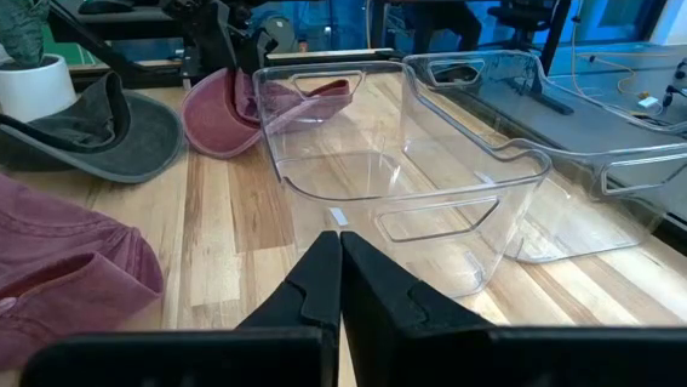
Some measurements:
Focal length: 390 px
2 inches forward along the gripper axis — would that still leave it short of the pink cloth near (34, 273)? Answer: Yes
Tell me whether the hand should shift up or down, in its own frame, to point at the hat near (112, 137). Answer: Down
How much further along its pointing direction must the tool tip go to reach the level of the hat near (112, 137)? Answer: 0.359 metres
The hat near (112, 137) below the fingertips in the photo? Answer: No
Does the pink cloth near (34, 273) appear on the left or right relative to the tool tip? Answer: Left
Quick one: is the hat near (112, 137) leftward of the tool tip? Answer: Yes
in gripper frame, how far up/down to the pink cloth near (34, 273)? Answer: 0.079 metres down
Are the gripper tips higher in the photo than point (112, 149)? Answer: No
